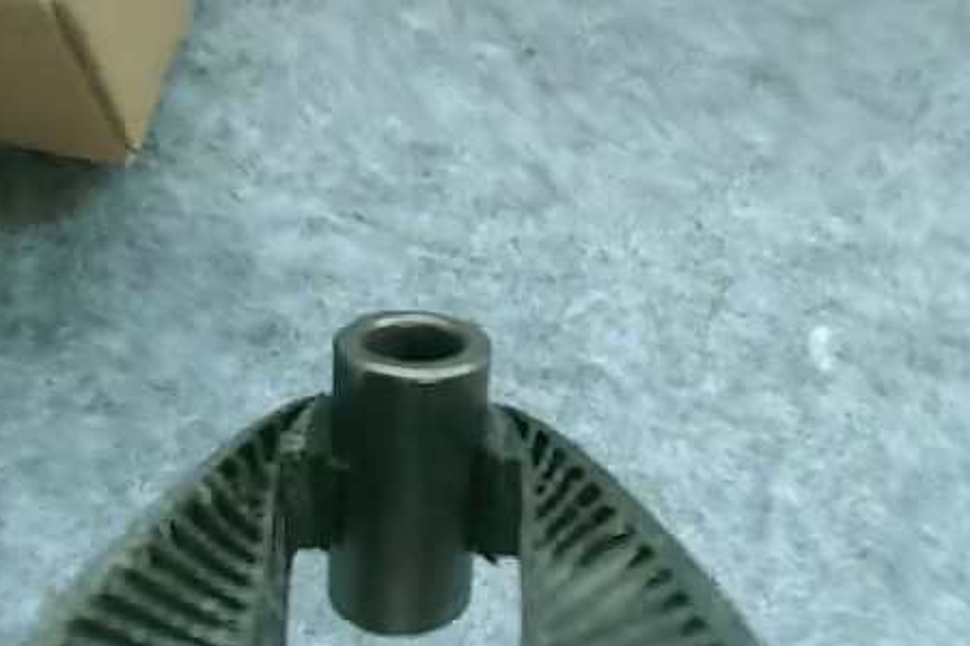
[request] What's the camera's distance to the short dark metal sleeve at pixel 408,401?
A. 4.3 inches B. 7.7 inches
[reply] A
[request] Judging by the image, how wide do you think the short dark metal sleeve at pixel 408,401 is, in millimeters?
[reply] 16 millimeters
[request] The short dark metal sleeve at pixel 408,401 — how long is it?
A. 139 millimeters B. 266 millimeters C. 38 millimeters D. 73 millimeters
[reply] C
